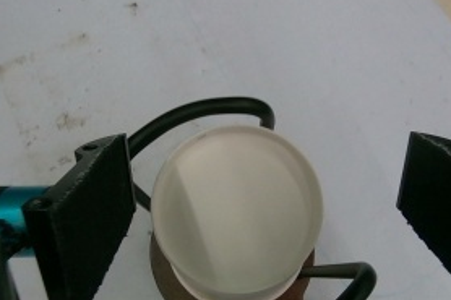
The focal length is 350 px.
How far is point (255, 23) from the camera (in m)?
0.297
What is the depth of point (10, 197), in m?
0.081
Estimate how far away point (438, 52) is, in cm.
29.2
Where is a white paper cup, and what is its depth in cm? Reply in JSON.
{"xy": [237, 205], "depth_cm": 11.0}
